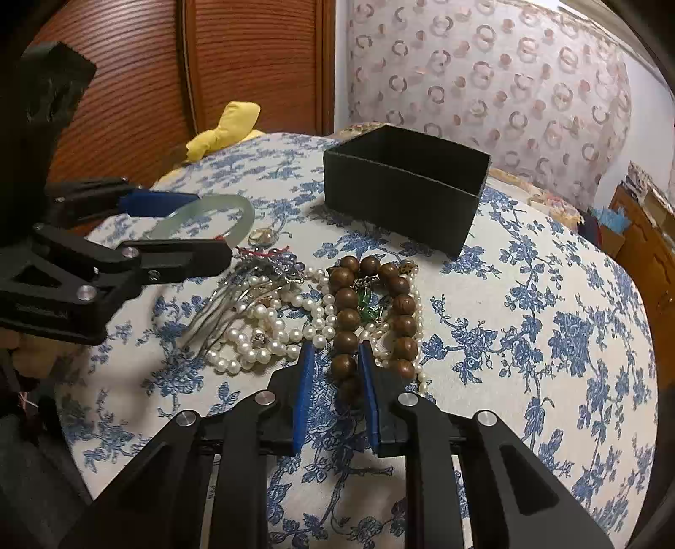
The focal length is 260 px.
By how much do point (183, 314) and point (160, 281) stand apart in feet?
0.26

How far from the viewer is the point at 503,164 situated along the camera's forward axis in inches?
60.66

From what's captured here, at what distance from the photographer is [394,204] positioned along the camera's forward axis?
0.632 ft

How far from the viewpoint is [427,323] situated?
153mm

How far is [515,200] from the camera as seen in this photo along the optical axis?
0.862 feet

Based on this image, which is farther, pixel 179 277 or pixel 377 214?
pixel 377 214

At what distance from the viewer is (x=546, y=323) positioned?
147mm

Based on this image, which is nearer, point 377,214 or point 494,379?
point 494,379

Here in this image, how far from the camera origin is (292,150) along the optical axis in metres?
0.35

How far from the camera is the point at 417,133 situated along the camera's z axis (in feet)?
0.81

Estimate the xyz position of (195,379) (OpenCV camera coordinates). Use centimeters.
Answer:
(-8.0, 5.4, 12.7)

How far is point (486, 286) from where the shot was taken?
17.2 cm

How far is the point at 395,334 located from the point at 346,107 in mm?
2461

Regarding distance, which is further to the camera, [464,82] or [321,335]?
[464,82]

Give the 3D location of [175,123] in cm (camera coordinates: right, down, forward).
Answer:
(-54.9, -55.1, 63.6)

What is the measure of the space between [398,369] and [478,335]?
67 millimetres

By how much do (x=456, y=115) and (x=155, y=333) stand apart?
2179 millimetres

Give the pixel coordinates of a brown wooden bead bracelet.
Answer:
(348,321)
